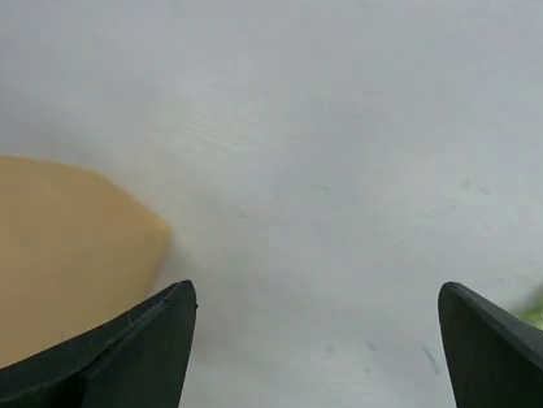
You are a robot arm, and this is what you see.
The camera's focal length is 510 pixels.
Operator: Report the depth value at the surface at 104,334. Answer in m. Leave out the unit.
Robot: 0.104
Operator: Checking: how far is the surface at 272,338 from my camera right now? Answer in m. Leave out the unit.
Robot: 0.402
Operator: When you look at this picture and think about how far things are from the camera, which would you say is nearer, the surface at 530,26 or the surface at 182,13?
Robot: surface at 530,26
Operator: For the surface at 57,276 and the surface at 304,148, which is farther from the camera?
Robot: surface at 304,148
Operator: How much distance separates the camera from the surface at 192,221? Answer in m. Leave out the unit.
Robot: 0.427
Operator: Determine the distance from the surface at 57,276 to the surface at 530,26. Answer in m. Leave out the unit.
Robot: 0.378
